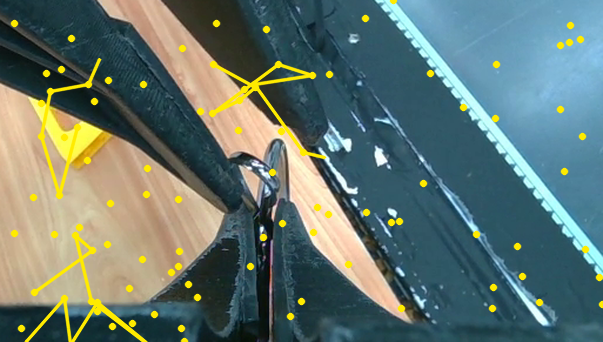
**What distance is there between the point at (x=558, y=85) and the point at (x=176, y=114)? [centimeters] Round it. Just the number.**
40

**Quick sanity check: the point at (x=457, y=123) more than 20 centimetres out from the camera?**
yes

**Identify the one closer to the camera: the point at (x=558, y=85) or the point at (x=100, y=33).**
point at (x=100, y=33)

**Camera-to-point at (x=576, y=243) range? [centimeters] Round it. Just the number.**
37

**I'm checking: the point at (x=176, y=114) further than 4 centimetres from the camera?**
yes

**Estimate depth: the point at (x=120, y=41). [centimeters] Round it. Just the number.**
8

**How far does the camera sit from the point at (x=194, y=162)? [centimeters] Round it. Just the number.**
10

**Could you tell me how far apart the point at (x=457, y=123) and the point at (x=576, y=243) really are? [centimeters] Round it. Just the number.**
12

